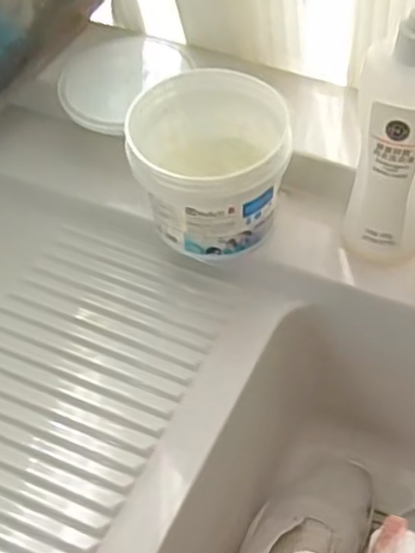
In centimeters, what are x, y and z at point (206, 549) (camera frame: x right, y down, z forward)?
(-0.1, 23.6, 56.5)

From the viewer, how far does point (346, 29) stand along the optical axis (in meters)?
0.625

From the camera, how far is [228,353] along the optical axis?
21.76 inches

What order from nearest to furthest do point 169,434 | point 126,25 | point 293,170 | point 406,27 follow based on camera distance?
point 406,27 → point 169,434 → point 293,170 → point 126,25

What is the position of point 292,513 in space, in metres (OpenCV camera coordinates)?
(0.073, 0.205, 0.566)

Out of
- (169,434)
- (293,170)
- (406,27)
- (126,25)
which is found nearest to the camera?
(406,27)

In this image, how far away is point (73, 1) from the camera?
0.720 metres

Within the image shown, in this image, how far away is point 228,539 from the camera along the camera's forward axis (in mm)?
586

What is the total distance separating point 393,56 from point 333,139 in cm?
22.5

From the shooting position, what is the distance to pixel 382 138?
1.594ft

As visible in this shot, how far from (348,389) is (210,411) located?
17.1 centimetres

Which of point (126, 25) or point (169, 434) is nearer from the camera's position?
point (169, 434)

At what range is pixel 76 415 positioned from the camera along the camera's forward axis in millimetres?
518

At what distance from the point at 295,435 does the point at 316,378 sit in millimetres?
66

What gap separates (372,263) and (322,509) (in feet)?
0.707

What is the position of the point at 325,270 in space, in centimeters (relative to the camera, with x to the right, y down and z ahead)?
(9.8, -0.3, 57.3)

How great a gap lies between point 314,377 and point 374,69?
0.275 m

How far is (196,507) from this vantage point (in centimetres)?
55.7

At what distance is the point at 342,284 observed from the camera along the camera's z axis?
56.7cm

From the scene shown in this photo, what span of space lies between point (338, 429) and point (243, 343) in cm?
16.9

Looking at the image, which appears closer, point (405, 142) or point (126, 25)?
point (405, 142)

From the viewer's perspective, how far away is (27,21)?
2.219 feet
